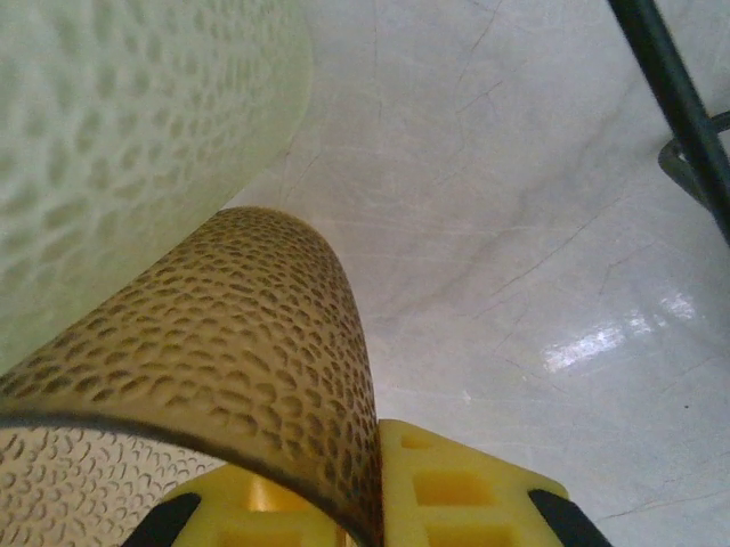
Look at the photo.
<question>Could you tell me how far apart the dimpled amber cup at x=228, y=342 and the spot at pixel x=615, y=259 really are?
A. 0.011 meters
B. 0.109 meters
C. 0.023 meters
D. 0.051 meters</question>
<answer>B. 0.109 meters</answer>
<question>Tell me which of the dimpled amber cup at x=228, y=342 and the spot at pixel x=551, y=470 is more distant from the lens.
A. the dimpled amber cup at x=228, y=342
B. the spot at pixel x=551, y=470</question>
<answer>B. the spot at pixel x=551, y=470</answer>
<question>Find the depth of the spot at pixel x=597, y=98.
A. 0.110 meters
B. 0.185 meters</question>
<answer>A. 0.110 meters</answer>
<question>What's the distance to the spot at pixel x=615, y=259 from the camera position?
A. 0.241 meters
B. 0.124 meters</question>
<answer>B. 0.124 meters</answer>
